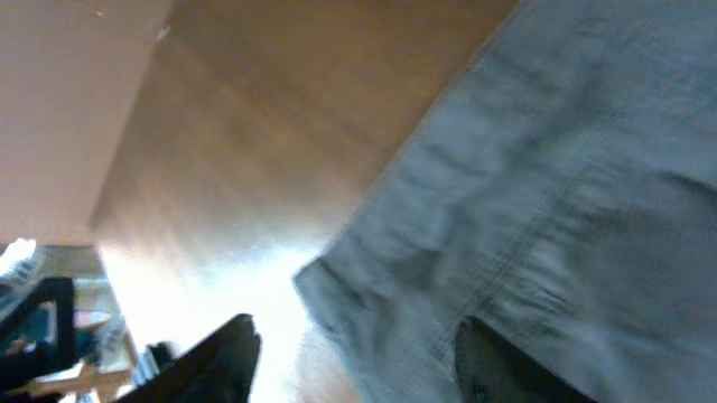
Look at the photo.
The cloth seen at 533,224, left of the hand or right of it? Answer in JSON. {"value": "right"}
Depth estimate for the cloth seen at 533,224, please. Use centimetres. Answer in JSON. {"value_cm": 21.8}
